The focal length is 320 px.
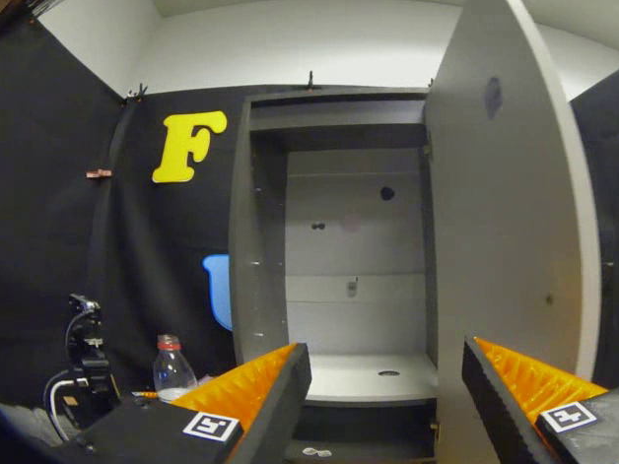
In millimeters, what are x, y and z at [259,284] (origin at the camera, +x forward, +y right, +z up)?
(628, -103, -120)

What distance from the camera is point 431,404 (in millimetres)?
462

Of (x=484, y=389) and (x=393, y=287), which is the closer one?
(x=484, y=389)

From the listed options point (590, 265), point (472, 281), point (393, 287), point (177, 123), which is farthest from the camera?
point (177, 123)

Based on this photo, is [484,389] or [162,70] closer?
[484,389]

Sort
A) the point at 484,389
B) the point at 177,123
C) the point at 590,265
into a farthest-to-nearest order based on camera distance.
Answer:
the point at 177,123 → the point at 590,265 → the point at 484,389

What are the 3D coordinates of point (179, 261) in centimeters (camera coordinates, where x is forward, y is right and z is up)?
(105.0, -46.3, -12.4)

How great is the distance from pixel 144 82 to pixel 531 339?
1.775 meters

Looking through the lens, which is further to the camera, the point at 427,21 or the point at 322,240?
the point at 427,21

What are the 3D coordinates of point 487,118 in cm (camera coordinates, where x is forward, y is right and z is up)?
(24.9, 16.8, 12.4)

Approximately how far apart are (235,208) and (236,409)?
19.00 inches

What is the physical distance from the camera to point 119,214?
3.572 ft

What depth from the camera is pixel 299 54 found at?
1256mm

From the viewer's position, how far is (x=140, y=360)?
1015 mm

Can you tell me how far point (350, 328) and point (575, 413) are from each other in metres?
0.722

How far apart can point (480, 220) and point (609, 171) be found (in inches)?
39.23

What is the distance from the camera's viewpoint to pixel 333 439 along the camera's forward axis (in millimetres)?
605

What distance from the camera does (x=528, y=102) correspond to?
16.7cm

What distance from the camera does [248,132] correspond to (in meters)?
0.591

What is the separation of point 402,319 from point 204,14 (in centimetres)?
199.1

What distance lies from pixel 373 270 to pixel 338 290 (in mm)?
101

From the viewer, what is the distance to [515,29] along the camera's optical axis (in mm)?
156

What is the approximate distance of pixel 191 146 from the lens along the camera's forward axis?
1.113 metres
